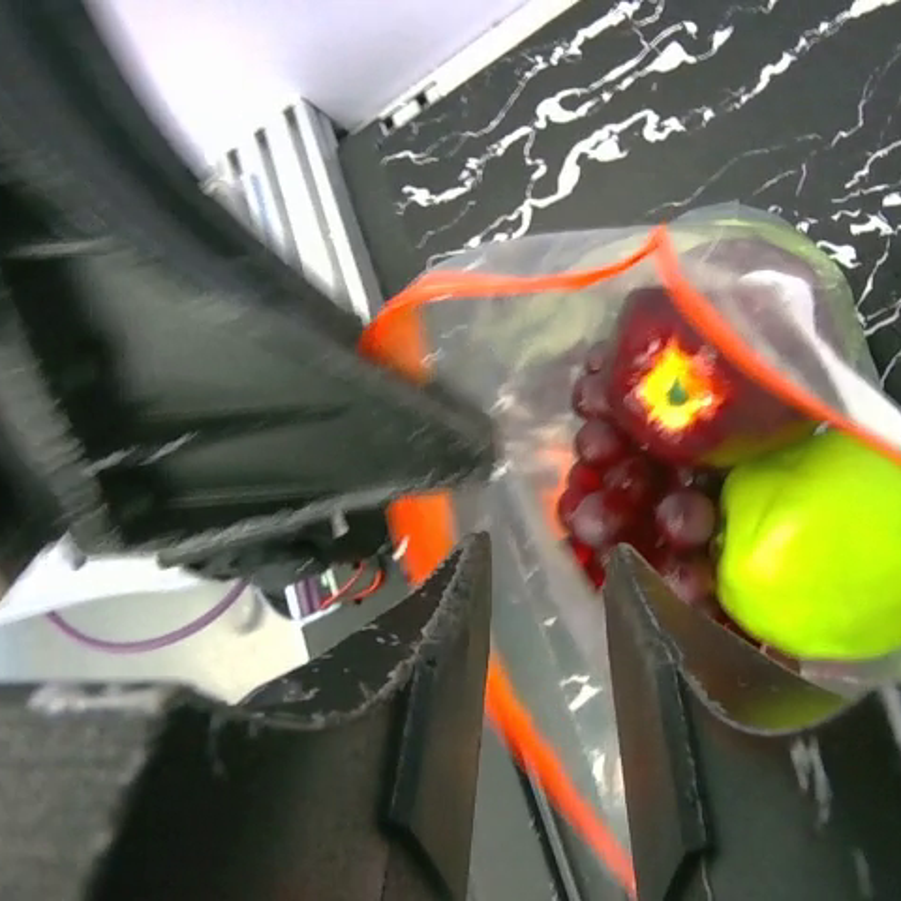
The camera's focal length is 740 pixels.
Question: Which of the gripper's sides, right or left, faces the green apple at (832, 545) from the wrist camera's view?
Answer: Right.

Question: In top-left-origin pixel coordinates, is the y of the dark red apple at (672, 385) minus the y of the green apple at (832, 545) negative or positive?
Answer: Negative.

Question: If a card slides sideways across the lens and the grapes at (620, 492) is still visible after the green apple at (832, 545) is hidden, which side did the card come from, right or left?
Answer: Right.

